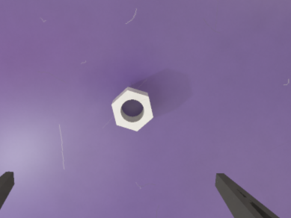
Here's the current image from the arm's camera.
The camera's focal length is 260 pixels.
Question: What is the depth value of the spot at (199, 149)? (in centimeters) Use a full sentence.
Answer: In this image, the depth of the spot at (199, 149) is roughly 25.2 centimeters.

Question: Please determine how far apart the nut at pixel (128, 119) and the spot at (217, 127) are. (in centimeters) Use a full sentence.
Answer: The vector from the nut at pixel (128, 119) to the spot at (217, 127) has a length of 8.2 centimeters.

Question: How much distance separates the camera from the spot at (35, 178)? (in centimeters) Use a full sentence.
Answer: The spot at (35, 178) has a depth from the camera of 25.3 centimeters.

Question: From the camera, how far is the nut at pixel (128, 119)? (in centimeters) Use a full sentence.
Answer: Seen from the camera, the nut at pixel (128, 119) lies at a depth of 22.9 centimeters.

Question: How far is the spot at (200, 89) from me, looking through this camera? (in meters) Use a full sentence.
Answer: The distance from the camera to the spot at (200, 89) is 0.237 meters.

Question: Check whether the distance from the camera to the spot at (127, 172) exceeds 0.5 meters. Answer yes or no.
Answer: no

